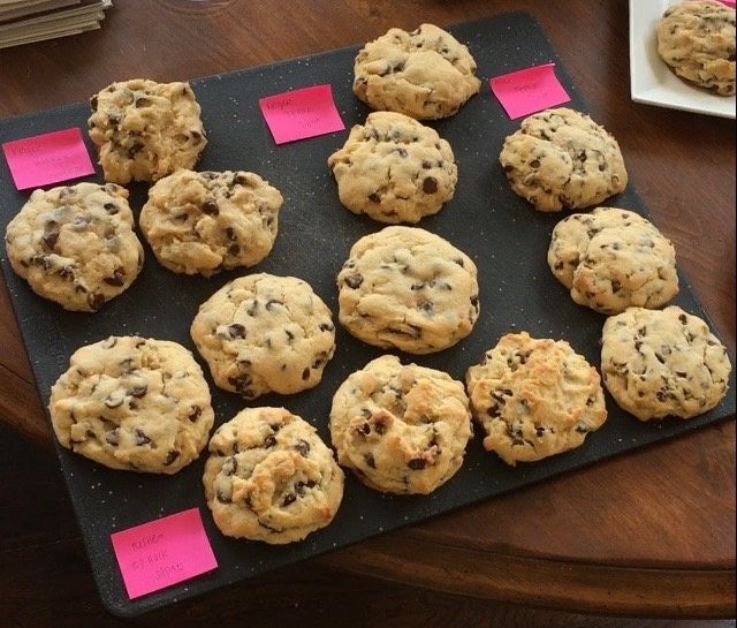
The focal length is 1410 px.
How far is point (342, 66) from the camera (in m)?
0.969
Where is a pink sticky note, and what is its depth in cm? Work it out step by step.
Position in the image: (162, 552)
Endpoints: (120, 568), (206, 537)
Size in pixels = sqrt((206 - 120)**2 + (568 - 537)**2) = 91 px
Physical size ~ 5.0 cm
Distance = focal length * physical size / size in pixels = 1410 * 5.0 / 91 = 77.5 cm
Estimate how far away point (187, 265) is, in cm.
85.1
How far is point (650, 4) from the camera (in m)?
0.985
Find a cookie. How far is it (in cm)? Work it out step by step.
Position in the image: (133, 405)
Endpoints: (51, 392), (213, 417)
Size in pixels = sqrt((213 - 51)**2 + (417 - 392)**2) = 164 px
Physical size ~ 9.2 cm
Distance = focal length * physical size / size in pixels = 1410 * 9.2 / 164 = 79.1 cm
